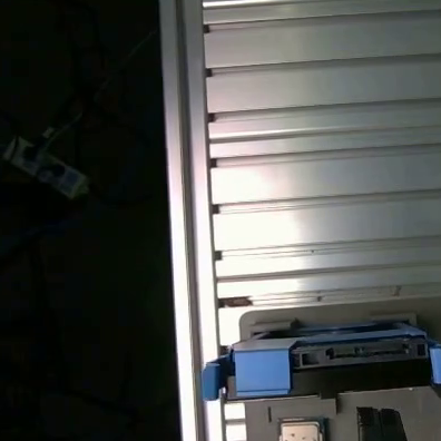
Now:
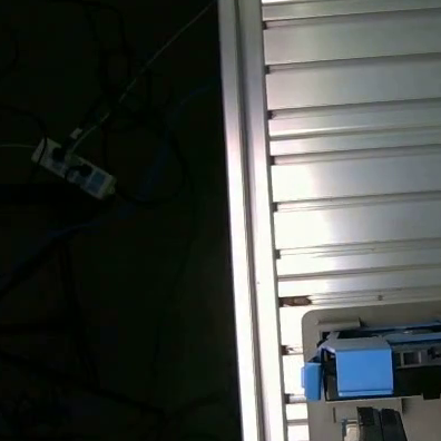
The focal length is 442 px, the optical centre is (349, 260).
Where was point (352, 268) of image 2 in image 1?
[294, 270]
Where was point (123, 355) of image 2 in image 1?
[96, 356]
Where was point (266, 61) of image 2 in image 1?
[207, 65]
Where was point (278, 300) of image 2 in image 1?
[218, 301]
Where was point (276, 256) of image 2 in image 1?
[216, 258]
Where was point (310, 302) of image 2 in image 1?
[250, 303]
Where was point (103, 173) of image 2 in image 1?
[75, 172]
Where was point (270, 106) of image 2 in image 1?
[211, 109]
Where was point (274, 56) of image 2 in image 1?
[217, 59]
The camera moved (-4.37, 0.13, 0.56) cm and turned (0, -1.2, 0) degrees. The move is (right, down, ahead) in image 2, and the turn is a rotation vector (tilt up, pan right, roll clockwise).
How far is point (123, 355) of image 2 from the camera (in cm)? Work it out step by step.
Same point in image 1: (96, 356)
Lens distortion: small
With the camera's turn undone = (96, 356) rotated by (0, 1.2, 0) degrees = (108, 355)
Shift in x = 108 − 123 = -15 px
Pixels from centre = 108 − 349 = -241 px
Depth = (focal length × move right − pixels from centre × move ahead) ÷ shift = (442 × (-4.37) − (-241) × 0.56) ÷ (-15) = (-1931.54 − (-134.96)) ÷ (-15) = -1796.58 ÷ (-15) = 119.8 cm
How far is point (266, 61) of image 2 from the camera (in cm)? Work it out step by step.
Same point in image 1: (207, 65)
Lens distortion: small
With the camera's turn undone = (207, 65) rotated by (0, 1.2, 0) degrees = (217, 66)
Shift in x = 217 − 266 = -49 px
Pixels from centre = 217 − 349 = -132 px
Depth = (focal length × move right − pixels from centre × move ahead) ÷ shift = (442 × (-4.37) − (-132) × 0.56) ÷ (-49) = (-1931.54 − (-73.92)) ÷ (-49) = -1857.62 ÷ (-49) = 37.9 cm
